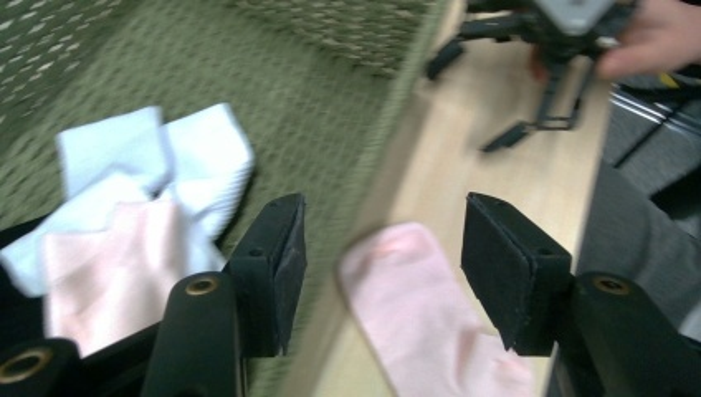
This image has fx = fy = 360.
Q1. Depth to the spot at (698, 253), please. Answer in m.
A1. approximately 0.377m

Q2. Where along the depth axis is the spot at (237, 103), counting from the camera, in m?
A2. approximately 0.288m

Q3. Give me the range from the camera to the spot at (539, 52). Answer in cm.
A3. approximately 27.5cm

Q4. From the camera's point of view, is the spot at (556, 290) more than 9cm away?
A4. no

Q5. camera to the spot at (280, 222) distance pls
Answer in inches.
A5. approximately 3.4in

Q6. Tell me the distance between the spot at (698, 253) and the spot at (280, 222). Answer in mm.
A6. approximately 488mm

